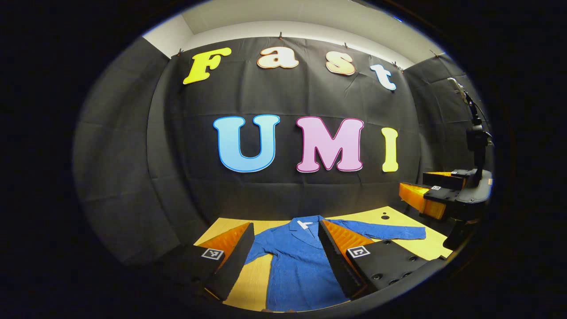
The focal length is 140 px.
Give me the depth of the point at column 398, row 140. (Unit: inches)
27.5 in
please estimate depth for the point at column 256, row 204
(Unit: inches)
28.5 in
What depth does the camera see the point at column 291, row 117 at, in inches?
25.8 in
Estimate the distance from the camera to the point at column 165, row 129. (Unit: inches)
24.0 in
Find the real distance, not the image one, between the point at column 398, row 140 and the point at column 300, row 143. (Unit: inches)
27.2 in
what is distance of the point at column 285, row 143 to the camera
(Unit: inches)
26.5 in
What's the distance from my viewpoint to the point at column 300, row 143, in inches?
26.7 in
